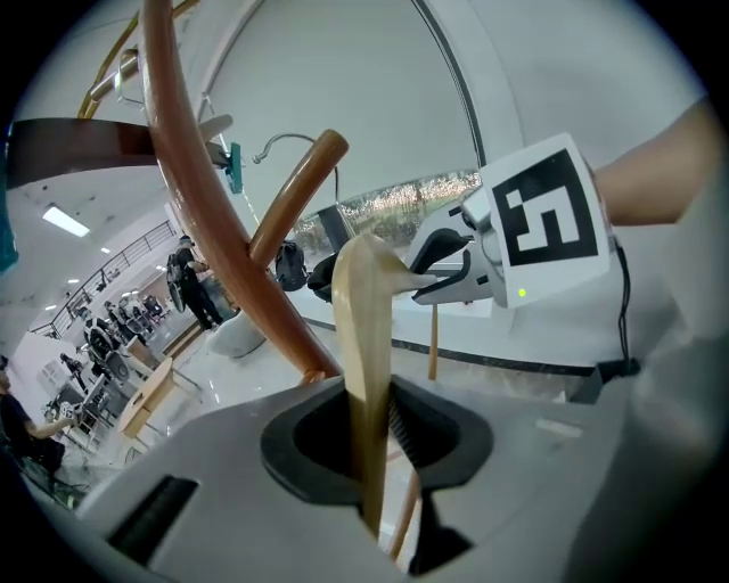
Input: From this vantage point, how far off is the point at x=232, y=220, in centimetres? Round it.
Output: About 9 centimetres
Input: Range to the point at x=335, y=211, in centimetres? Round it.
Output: About 108 centimetres
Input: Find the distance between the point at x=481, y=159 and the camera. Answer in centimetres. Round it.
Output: About 45 centimetres
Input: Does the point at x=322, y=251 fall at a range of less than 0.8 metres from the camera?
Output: Nope
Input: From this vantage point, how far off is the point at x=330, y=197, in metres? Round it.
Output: About 0.88 metres
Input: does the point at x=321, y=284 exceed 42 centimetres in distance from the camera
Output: Yep
